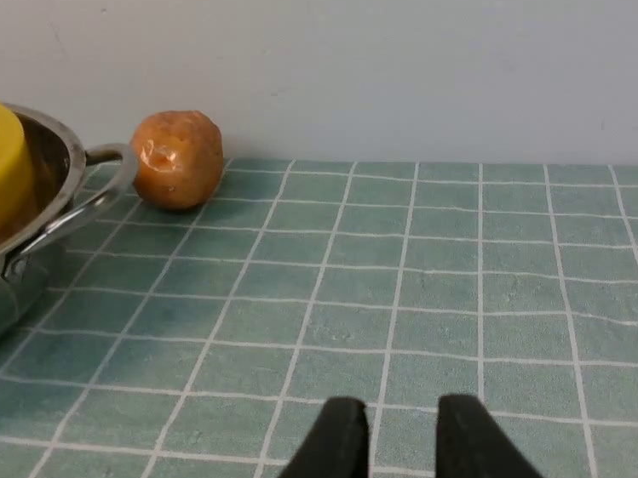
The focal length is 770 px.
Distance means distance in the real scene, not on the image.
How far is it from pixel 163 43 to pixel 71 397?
28.6 centimetres

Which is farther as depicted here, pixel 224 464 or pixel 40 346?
pixel 40 346

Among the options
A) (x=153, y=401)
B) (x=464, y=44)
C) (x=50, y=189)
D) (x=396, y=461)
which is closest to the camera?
(x=396, y=461)

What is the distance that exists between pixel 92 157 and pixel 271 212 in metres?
0.114

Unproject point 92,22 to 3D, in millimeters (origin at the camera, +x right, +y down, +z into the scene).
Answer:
(-156, -150, 554)

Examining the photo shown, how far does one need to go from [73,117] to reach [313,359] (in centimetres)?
33.0

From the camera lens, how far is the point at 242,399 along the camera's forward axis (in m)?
0.345

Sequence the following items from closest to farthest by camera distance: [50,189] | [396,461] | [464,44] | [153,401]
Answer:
[396,461]
[153,401]
[50,189]
[464,44]

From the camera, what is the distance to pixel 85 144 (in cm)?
61.1

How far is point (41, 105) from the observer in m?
0.599

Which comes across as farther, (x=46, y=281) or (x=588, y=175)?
(x=588, y=175)

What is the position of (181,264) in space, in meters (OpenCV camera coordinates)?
(-0.080, 0.015, 0.457)

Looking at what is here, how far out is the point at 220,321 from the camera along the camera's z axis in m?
0.401

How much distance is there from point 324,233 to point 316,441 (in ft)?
1.244

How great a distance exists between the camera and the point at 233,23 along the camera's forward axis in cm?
53.4

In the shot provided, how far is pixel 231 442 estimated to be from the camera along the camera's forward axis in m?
0.322

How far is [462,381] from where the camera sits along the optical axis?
0.344 meters

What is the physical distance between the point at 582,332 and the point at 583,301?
27mm

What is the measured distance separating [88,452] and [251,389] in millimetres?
72

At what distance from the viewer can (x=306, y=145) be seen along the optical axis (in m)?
0.574

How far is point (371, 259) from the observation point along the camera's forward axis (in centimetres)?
44.5

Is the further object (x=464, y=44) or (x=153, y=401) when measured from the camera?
(x=464, y=44)

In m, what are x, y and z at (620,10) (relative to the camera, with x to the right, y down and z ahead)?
(0.189, -0.144, 0.478)
